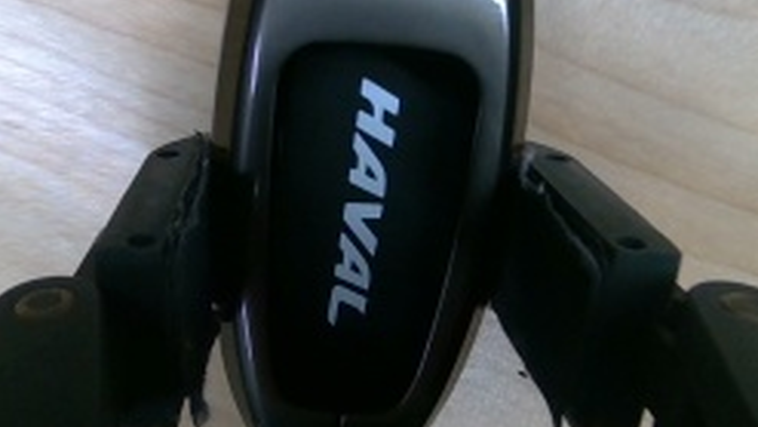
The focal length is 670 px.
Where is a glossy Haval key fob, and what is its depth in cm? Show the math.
Pixel: (369, 96)
Edge pixels: (212, 134), (501, 170)
Span in pixels = √((501 - 212)² + (170 - 134)²) = 291 px
Real span ≈ 3.5 cm
Depth = focal length · real span / span in pixels = 670 · 3.5 / 291 = 8.1 cm
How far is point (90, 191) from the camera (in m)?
0.110
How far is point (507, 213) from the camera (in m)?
0.086
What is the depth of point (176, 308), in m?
0.071
